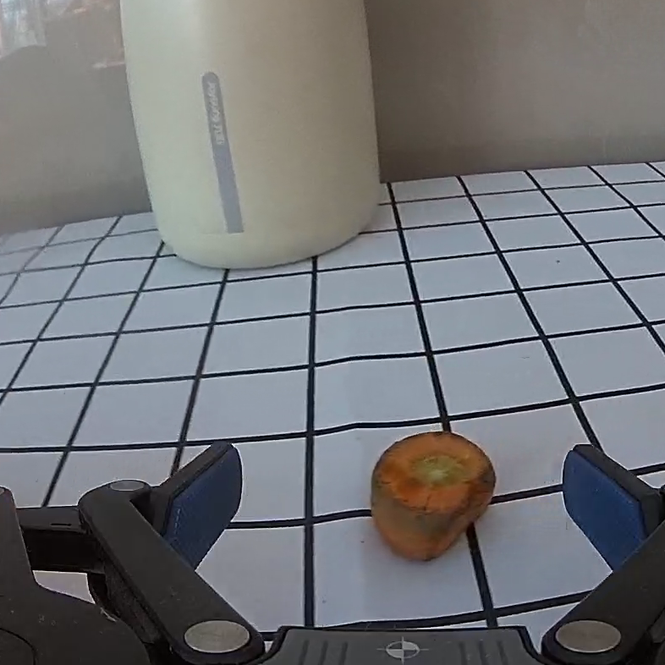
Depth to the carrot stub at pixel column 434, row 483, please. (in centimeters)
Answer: Somewhere near 16.3 centimeters.
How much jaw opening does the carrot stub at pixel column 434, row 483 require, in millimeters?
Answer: Something like 36 millimeters.
